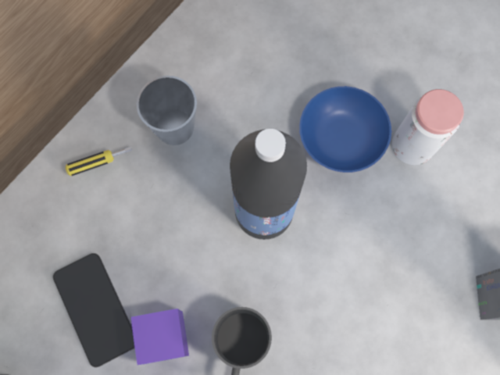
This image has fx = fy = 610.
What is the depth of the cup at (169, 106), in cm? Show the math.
Real span ≈ 9.6 cm
Opposite edges: (146, 83), (193, 130)
Span in the image = √((193 − 146)² + (130 − 83)²) = 66 px
Distance from the camera = focal length × real span / span in the image = 610 × 9.6 / 66 = 88.7 cm
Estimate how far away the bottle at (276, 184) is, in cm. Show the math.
Real span ≈ 8.0 cm
Opposite edges: (231, 184), (302, 184)
Span in the image = 302 − 231 = 71 px
Distance from the camera = focal length × real span / span in the image = 610 × 8.0 / 71 = 68.7 cm
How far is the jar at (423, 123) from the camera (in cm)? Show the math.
Real span ≈ 6.3 cm
Opposite edges: (409, 111), (444, 142)
Span in the image = √((444 − 409)² + (142 − 111)²) = 47 px
Distance from the camera = focal length × real span / span in the image = 610 × 6.3 / 47 = 81.8 cm
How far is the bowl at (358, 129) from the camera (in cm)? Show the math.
Real span ≈ 13.6 cm
Opposite edges: (299, 129), (391, 129)
Span in the image = 391 − 299 = 92 px
Distance from the camera = focal length × real span / span in the image = 610 × 13.6 / 92 = 90.2 cm
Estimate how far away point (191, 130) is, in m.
0.906
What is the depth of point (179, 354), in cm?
79.8
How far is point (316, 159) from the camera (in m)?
0.890
